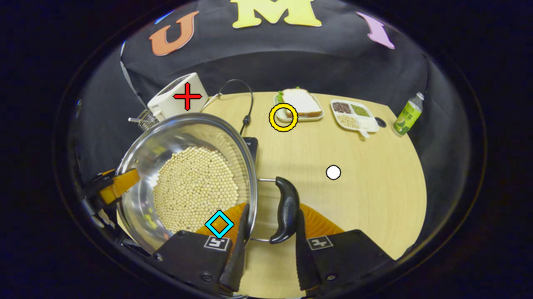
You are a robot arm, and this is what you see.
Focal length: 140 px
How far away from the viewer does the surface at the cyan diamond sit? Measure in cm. ~9.3 cm.
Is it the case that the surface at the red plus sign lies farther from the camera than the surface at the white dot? Yes.
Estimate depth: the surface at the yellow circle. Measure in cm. ~38.7 cm.
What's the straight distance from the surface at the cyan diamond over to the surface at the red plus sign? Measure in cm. ~45.7 cm.
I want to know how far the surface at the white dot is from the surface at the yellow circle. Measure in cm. ~22.6 cm.
